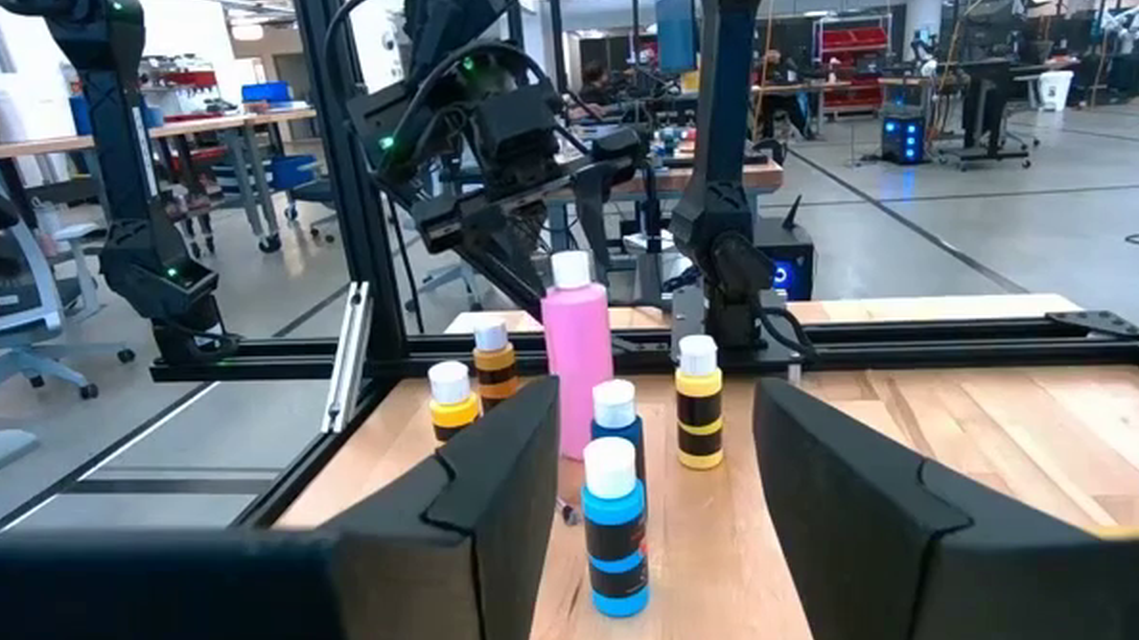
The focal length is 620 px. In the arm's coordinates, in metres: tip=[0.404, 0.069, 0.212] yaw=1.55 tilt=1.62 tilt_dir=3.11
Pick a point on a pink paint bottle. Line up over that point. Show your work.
Pink paint bottle: at (576, 301)
Going straight down, the gripper lands: below the picture
Gap right in the picture: about -0.039 m
Gap up in the picture: about 0.327 m
Picture right, in the arm's axes = (cos(yaw), sin(yaw)) = (cos(1.55), sin(1.55)) = (0.021, 1.000)
Picture up, in the arm's axes = (-sin(yaw), cos(yaw)) = (-1.000, 0.021)
Move = gap right * picture right + gap up * picture up = -0.039 * (0.021, 1.000) + 0.327 * (-1.000, 0.021) = (-0.328, -0.032) m
Goal = tip + move = (0.404, 0.069) + (-0.328, -0.032) = (0.076, 0.037) m
Length of the move = sqrt((-0.328)^2 + (-0.032)^2) = 0.330 m
Lined up already (within 0.02 m)? 0.330 >= 0.02, so no
